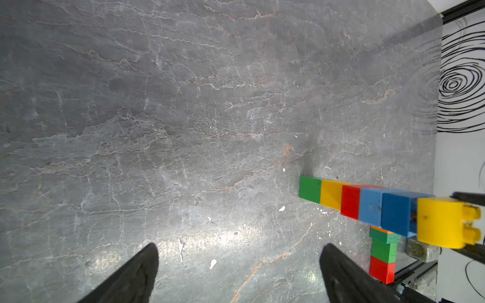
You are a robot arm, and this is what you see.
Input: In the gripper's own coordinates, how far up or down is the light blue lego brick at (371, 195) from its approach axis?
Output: Shift 2.1cm down.
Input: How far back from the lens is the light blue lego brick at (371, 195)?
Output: Depth: 16.6cm.
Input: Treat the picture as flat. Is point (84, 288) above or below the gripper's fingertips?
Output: In the picture, point (84, 288) is below the gripper's fingertips.
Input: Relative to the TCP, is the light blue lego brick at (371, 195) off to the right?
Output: Yes.
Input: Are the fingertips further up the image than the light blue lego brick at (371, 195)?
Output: No.
